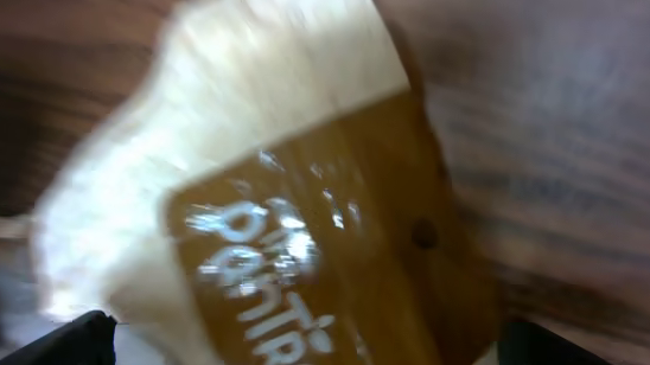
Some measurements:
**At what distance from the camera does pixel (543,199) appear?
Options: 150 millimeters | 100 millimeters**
100 millimeters

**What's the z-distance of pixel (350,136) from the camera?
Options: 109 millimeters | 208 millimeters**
109 millimeters

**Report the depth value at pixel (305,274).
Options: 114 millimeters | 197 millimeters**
114 millimeters

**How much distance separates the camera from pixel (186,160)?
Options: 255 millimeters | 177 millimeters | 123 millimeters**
123 millimeters

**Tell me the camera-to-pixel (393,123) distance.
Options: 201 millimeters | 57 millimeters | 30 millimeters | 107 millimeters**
107 millimeters

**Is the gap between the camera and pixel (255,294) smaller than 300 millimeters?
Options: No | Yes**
Yes

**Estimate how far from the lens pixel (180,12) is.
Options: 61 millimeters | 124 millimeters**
124 millimeters

